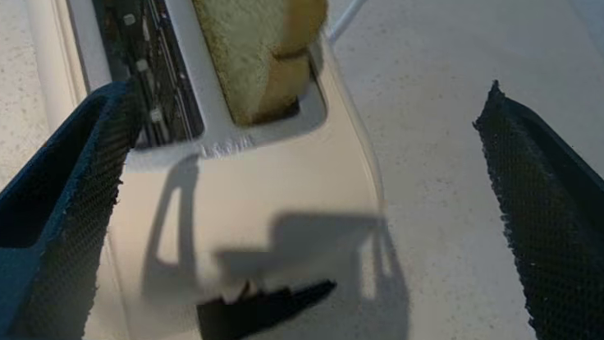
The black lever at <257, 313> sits 8.1 in from the camera.
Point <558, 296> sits 3.7 in from the camera.
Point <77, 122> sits 3.9 in from the camera.
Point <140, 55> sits 8.5 in from the camera.
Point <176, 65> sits 8.5 in from the camera.
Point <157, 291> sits 7.5 in from the camera.
